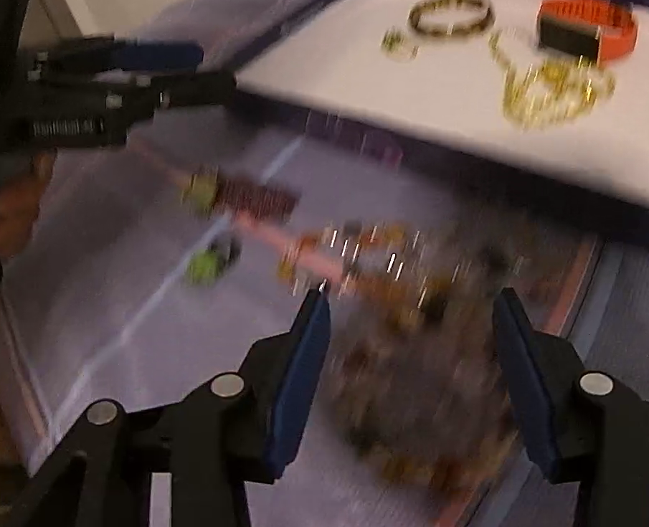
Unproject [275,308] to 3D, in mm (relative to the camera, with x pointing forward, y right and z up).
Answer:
(183, -21, -19)

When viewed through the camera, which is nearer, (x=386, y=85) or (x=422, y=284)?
(x=422, y=284)

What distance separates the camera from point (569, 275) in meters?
0.146

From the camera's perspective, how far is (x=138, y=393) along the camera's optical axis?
179 millimetres

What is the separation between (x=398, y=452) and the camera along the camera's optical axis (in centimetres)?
13.1

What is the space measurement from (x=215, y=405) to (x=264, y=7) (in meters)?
0.416

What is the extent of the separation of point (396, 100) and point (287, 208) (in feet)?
0.296

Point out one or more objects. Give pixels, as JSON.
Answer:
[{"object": "blurry beaded necklace", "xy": [427, 337]}]

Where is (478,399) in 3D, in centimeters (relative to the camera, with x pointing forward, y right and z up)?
(13.4, 4.8, -4.6)

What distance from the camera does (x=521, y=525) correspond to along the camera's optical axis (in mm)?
107

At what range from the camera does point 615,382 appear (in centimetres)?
6.9

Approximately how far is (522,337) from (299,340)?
4.9 cm

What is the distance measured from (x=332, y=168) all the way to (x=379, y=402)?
0.123m

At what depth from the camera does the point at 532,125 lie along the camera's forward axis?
0.190 metres

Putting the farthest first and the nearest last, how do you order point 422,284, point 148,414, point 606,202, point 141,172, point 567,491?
1. point 141,172
2. point 422,284
3. point 606,202
4. point 567,491
5. point 148,414

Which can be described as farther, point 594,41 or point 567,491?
point 594,41

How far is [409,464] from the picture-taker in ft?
0.421

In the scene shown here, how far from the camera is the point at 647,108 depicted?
0.170m
